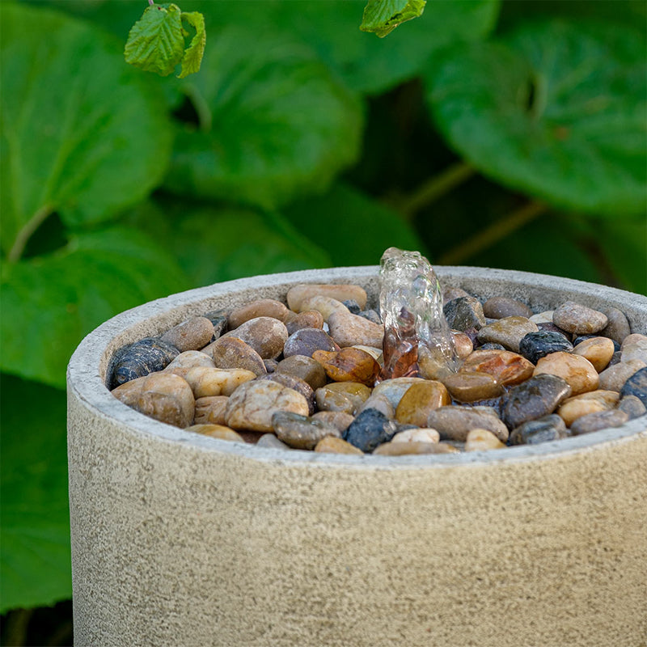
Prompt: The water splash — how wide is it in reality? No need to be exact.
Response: 4 cm

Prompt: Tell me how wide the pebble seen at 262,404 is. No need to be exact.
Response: 3 cm

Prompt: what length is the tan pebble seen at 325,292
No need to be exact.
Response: 6 cm

